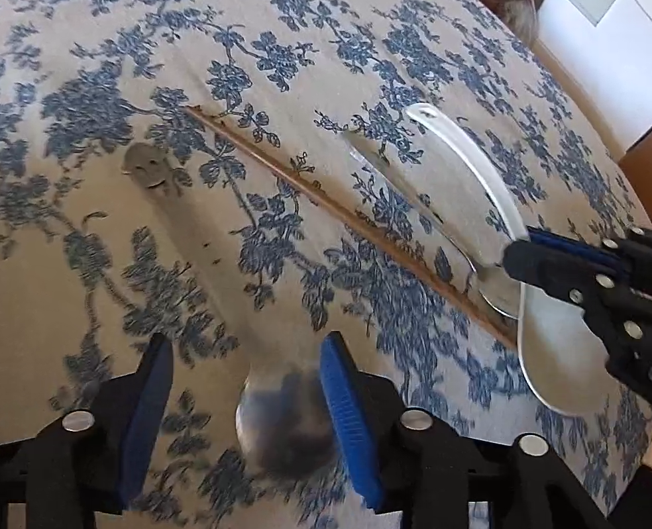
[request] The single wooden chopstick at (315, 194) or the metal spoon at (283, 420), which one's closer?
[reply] the metal spoon
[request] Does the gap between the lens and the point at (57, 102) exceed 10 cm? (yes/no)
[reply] yes
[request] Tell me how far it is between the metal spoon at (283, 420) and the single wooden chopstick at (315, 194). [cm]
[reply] 10.0 cm
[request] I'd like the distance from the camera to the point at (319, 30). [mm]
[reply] 248 mm
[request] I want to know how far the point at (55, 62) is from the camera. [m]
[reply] 0.174 m
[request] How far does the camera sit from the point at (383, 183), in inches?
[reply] 8.1 in
